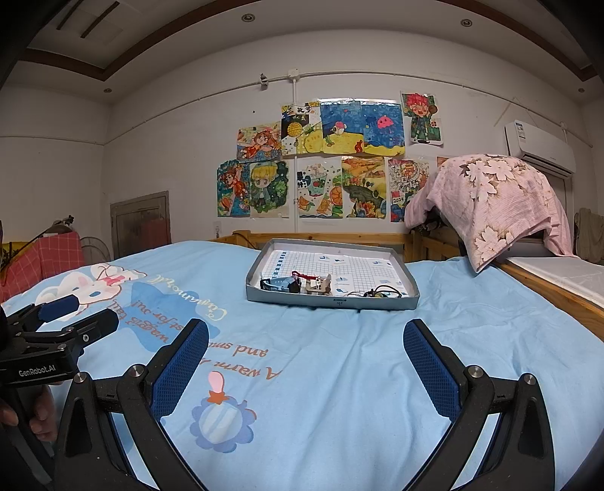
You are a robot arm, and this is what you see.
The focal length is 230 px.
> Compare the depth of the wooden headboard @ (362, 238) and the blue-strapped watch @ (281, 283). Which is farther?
The wooden headboard.
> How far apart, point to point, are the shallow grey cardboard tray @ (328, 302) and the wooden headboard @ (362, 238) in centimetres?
Around 92.7 centimetres.
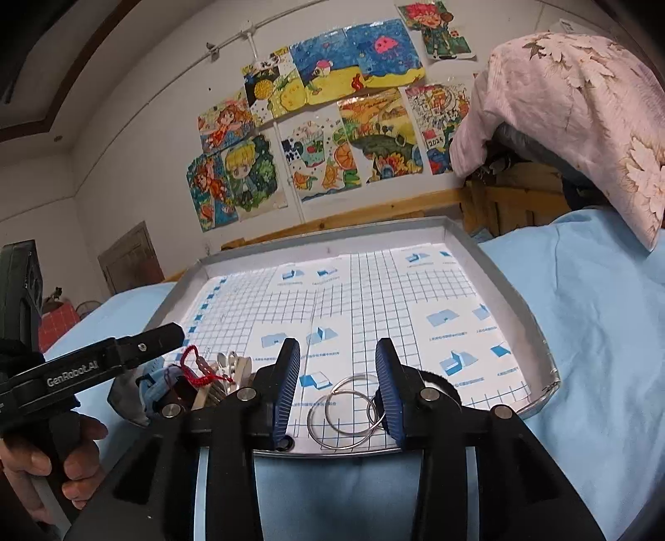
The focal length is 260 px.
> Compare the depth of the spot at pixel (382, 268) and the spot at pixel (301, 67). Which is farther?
The spot at pixel (301, 67).
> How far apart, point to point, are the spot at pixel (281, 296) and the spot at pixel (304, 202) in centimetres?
Around 82.8 centimetres.
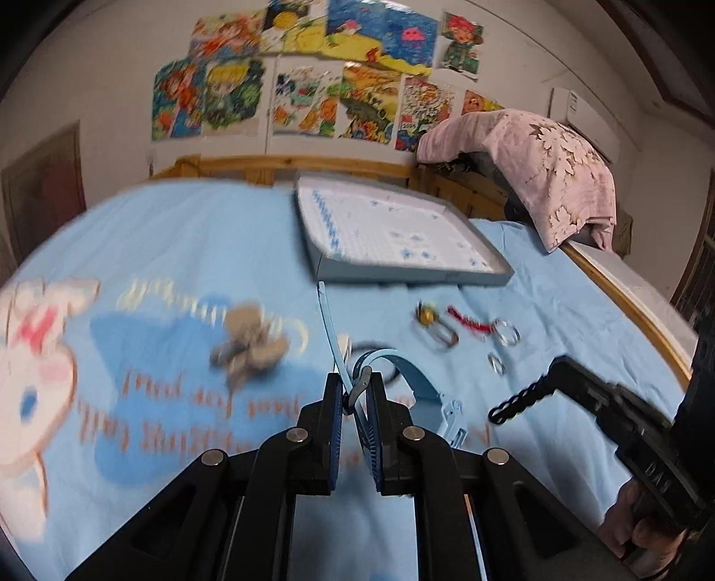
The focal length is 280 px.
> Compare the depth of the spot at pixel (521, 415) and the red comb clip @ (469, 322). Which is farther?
The red comb clip @ (469, 322).
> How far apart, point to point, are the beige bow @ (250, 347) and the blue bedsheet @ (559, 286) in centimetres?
Around 52.7 centimetres.
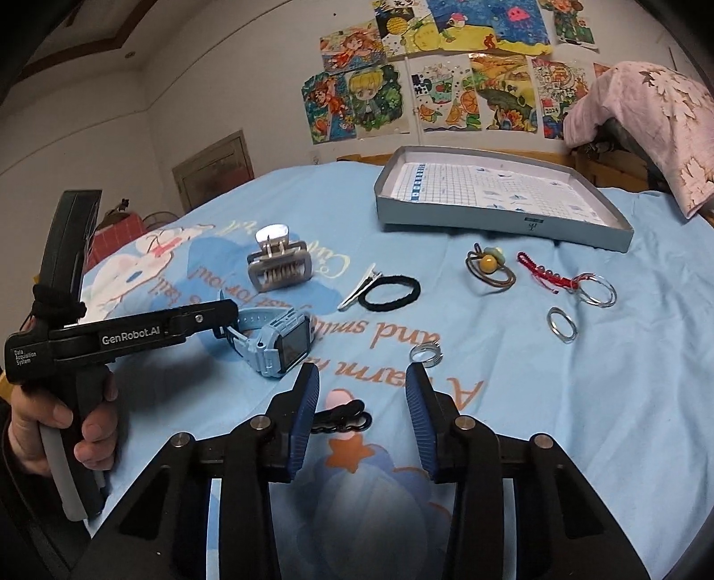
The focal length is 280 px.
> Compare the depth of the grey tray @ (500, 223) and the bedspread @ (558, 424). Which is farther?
The grey tray.
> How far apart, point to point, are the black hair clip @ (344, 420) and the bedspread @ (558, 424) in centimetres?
Around 11.1 centimetres.
